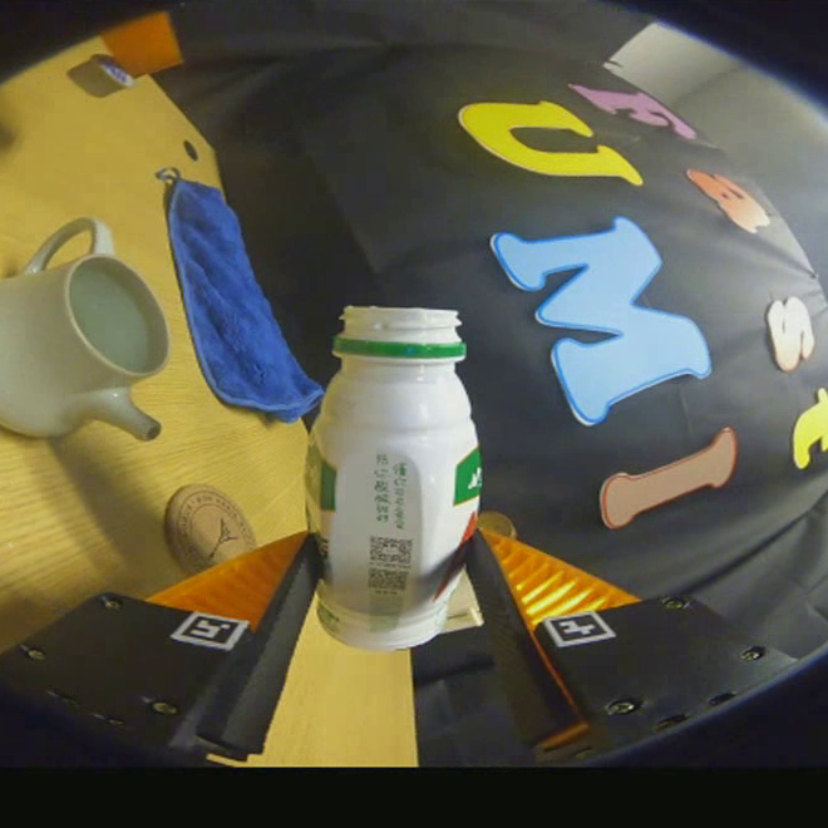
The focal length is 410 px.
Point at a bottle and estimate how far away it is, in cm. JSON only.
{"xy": [392, 461], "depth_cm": 10.9}
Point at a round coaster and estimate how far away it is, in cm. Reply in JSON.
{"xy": [201, 545], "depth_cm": 23.2}
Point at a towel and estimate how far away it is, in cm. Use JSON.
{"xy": [257, 379], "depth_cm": 39.6}
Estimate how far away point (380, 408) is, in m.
0.109
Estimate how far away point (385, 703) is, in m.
0.335
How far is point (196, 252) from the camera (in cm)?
39.7
